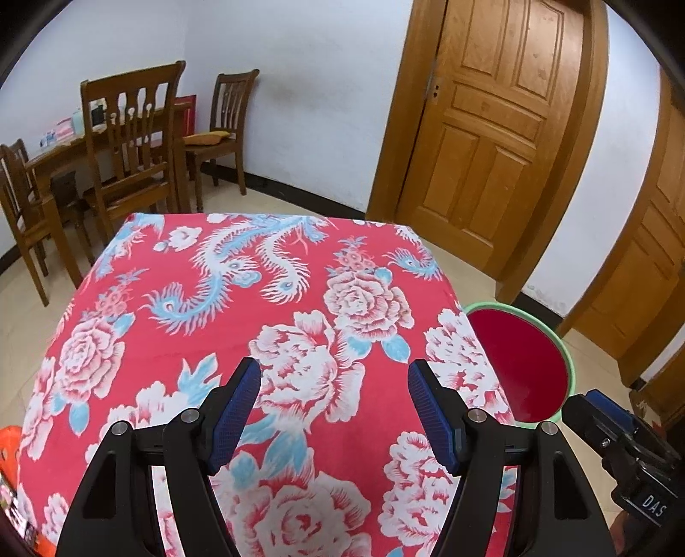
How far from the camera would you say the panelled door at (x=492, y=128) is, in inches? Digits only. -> 40.5
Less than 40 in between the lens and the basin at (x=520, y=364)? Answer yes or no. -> Yes
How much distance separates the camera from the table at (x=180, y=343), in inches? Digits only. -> 9.5
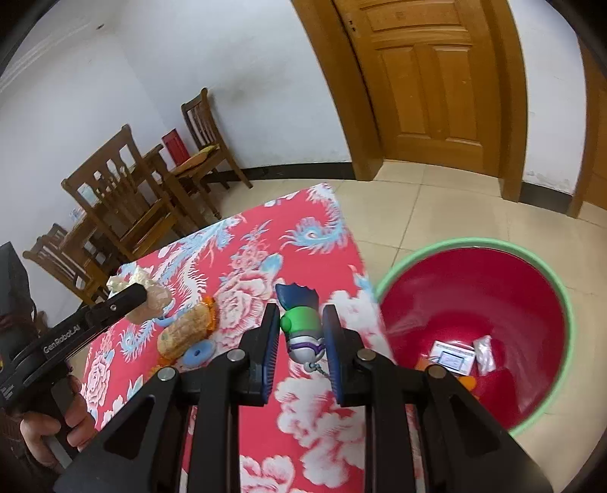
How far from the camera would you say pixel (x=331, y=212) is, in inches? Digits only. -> 13.1
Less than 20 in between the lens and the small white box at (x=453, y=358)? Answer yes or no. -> Yes
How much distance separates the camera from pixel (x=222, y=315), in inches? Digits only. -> 10.6
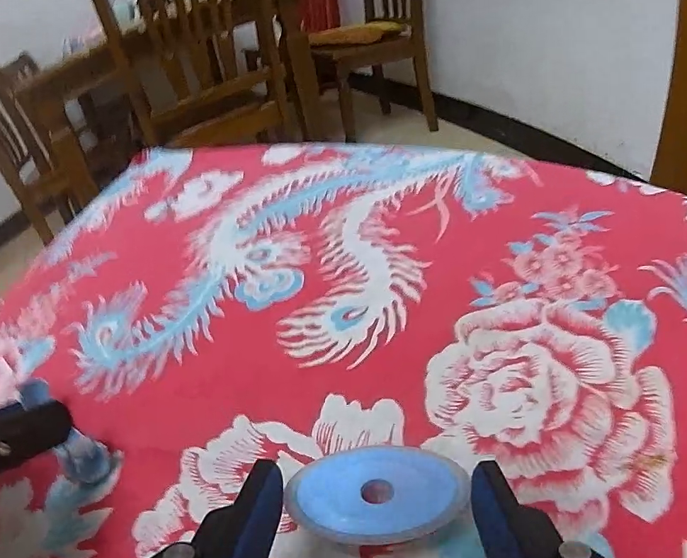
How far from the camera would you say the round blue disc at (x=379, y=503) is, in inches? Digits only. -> 5.3
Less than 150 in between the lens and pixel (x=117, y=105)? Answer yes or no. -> Yes
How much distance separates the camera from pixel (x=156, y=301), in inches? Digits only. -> 9.9
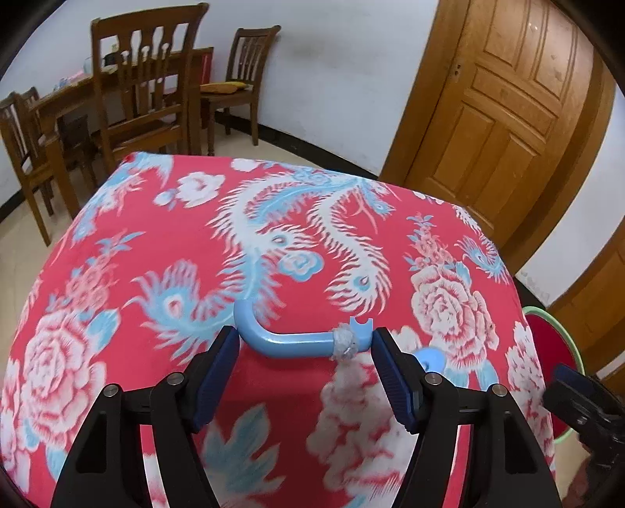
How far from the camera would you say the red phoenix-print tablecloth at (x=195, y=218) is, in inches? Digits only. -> 8.5
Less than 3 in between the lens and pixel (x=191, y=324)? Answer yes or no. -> No
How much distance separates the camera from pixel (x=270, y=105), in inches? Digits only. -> 56.1
